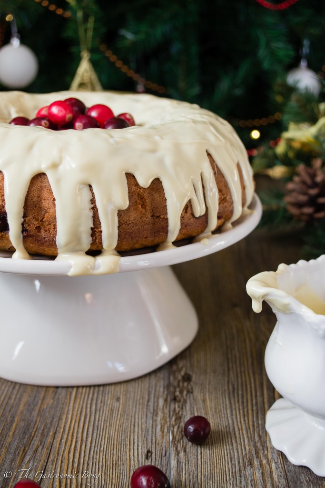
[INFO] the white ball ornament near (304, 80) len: 5.5 centimetres
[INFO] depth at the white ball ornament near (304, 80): 115.4 centimetres
